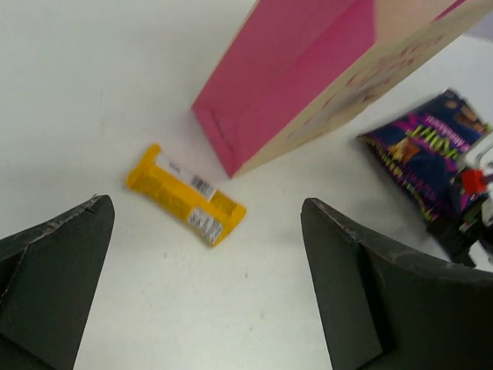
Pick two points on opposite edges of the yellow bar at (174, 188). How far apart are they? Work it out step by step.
Real span ≈ 13.1 cm
Endpoints: (138, 163), (232, 230)
Span in the image = sqrt((232 - 138)^2 + (230 - 163)^2) = 115 px
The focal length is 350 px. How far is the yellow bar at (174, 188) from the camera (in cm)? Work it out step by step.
Depth = focal length * real span / span in the image = 350 * 13.1 / 115 = 39.9 cm
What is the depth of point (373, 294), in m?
0.081
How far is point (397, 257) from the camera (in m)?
0.082
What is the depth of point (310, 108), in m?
0.278
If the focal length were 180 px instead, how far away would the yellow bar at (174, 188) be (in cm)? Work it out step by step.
Depth = focal length * real span / span in the image = 180 * 13.1 / 115 = 20.5 cm
